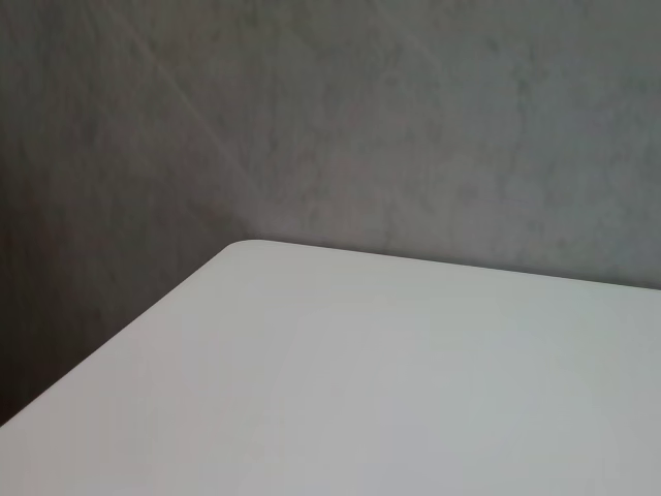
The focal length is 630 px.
Judging by depth only, is the spot at x=485, y=47 nearer to the viewer than the spot at x=271, y=151?
Answer:
Yep
How far away does the spot at x=314, y=369 sit from the point where this was shot?
Answer:
Approximately 350 mm
What's the range from the camera to the spot at x=297, y=66?
Answer:
Approximately 490 mm
What's the distance from my viewpoint to the spot at x=89, y=35?
Answer:
Approximately 540 mm
Who's closer to the camera, the spot at x=28, y=338 or the spot at x=222, y=282?
Answer:
The spot at x=222, y=282
Estimate the real-world distance between the spot at x=28, y=338 and the spot at x=271, y=151.
Answer:
Approximately 387 mm
The spot at x=314, y=369 is how far from the spot at x=222, y=282?
Answer:
Approximately 137 mm
